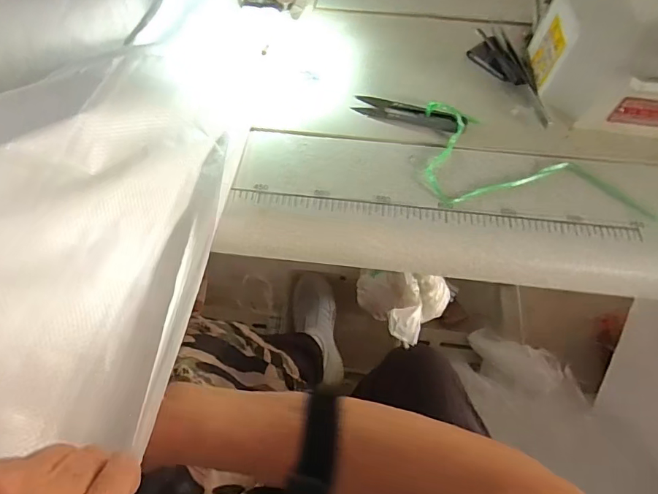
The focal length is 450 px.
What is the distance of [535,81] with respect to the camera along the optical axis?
422 millimetres

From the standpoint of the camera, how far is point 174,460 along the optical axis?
249 mm

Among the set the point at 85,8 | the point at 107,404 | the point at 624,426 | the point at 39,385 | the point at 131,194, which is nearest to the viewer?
the point at 39,385

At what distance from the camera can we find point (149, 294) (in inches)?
11.52

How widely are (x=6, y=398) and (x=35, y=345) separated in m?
0.03

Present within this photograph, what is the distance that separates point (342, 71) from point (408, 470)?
0.34 meters

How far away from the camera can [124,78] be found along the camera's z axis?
331 mm

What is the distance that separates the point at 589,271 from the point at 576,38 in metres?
0.18

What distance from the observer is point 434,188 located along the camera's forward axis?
14.71 inches

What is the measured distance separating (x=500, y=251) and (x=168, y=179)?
0.26 meters

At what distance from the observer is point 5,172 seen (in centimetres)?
25.3

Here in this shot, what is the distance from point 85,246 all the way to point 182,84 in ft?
0.56

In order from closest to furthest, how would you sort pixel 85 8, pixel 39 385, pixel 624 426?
pixel 39 385
pixel 85 8
pixel 624 426

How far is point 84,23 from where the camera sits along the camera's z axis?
405 mm

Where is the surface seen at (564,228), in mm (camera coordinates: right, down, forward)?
(182, -15, 367)

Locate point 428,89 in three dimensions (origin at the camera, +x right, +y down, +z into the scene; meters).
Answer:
(0.092, -0.147, 0.429)

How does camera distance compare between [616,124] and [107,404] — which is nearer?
[107,404]

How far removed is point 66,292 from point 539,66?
424 millimetres

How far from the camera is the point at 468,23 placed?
0.47 meters

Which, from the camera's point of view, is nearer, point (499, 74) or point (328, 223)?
point (328, 223)

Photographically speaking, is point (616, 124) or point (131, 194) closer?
point (131, 194)

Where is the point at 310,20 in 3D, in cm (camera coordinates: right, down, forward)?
(-1.9, -23.2, 46.3)

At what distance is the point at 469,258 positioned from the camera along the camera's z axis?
0.36 metres
